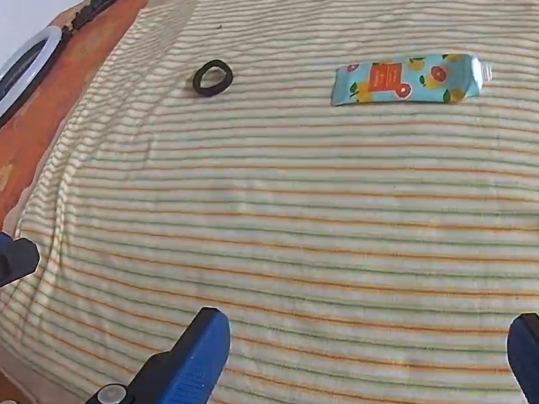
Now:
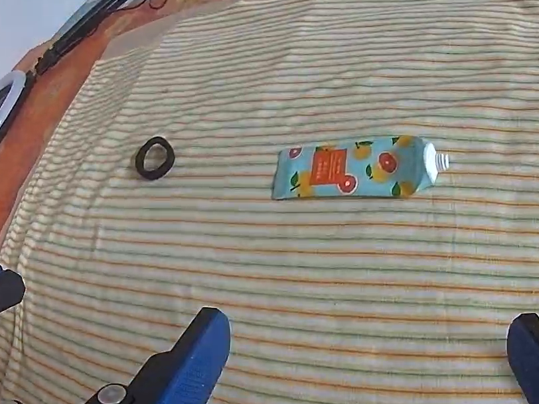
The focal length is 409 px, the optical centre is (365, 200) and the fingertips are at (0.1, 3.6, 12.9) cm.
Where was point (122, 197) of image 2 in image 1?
[178, 113]
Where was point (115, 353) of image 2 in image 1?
[168, 246]
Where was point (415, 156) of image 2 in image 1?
[463, 69]
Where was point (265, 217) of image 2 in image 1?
[325, 120]
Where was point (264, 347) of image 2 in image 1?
[325, 225]
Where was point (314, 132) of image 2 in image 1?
[369, 53]
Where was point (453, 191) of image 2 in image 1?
[496, 100]
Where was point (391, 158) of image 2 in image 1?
[442, 71]
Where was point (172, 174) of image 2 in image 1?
[230, 90]
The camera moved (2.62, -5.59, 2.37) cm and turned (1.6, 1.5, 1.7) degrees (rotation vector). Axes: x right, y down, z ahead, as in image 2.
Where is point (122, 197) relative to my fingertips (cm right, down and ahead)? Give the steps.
Match in image 1: (178, 113)
Lens distortion: too large to triangulate
Estimated depth ≈ 27.6 cm
Right of the camera ≈ -18.8 cm
Down from the camera ≈ -0.2 cm
From the fingertips = (right, down, depth) − fingertips = (-18.8, -0.2, 27.6) − (0.1, 3.6, 12.9) = (-18.9, -3.8, 14.7) cm
Between the fingers? no
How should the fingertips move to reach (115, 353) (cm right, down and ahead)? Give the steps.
Match in image 1: (168, 246)
Lens distortion: too large to triangulate
Estimated depth ≈ 20.8 cm
Right of the camera ≈ -15.6 cm
Down from the camera ≈ 9.6 cm
From the fingertips = (right, down, depth) − fingertips = (-15.6, 9.6, 20.8) − (0.1, 3.6, 12.9) = (-15.7, 6.0, 7.9) cm
Between the fingers? no
